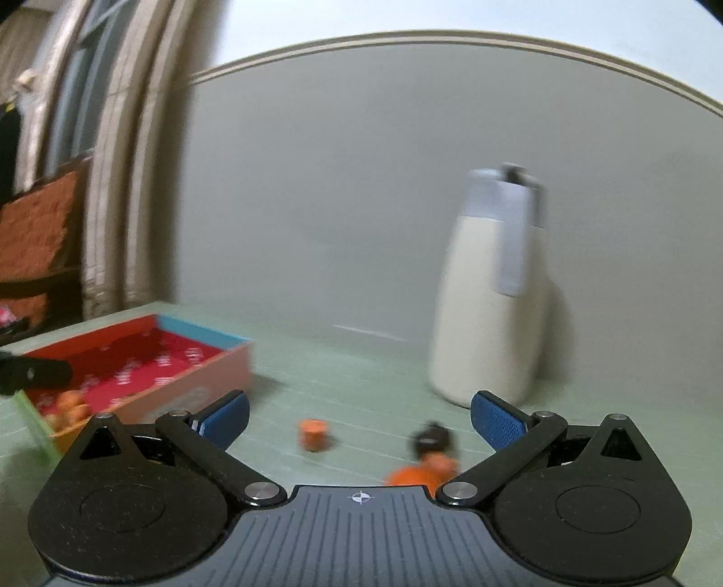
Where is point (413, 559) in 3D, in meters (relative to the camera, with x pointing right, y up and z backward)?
(0.008, -0.037, -0.041)

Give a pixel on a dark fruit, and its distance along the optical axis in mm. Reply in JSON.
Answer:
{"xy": [431, 440], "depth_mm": 258}

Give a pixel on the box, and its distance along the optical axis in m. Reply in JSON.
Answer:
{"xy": [199, 375], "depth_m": 0.273}

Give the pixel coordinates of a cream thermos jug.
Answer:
[492,289]

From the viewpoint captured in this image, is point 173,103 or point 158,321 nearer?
point 158,321

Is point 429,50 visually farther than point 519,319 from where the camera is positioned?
Yes

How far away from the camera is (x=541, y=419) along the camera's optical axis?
0.276 feet

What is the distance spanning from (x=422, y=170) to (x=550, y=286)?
25.6cm

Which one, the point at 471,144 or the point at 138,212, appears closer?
the point at 471,144

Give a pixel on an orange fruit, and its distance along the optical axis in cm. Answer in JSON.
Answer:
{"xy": [415, 474], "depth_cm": 20.0}

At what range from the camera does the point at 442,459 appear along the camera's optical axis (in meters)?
0.242

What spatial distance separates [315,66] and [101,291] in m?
0.638

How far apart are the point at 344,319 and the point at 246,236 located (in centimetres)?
24.8

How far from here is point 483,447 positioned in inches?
11.30

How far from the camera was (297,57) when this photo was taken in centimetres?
50.4

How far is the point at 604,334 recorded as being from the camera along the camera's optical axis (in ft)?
1.357

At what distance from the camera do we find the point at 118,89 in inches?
19.91

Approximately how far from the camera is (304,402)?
35.0 cm

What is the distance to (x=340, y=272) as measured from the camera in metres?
0.550

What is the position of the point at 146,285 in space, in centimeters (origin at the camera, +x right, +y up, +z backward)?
(-47.7, 6.3, -65.8)

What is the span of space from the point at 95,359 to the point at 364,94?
0.552 m
